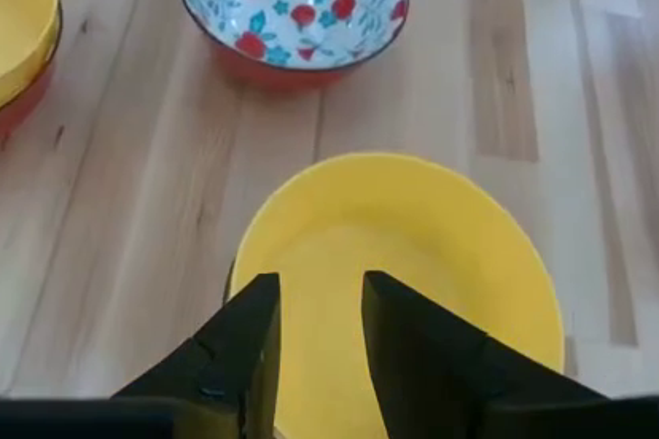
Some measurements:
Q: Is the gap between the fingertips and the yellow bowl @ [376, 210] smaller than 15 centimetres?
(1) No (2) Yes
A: 2
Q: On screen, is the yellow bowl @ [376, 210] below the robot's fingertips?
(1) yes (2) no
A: 2
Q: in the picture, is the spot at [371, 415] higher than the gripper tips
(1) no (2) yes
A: 1
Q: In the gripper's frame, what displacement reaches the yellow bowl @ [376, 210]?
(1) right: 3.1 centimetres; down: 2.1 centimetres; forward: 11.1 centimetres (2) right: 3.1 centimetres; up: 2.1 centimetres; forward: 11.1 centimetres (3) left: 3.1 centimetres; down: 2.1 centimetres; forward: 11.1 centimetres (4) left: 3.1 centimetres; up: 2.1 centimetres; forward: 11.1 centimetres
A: 1
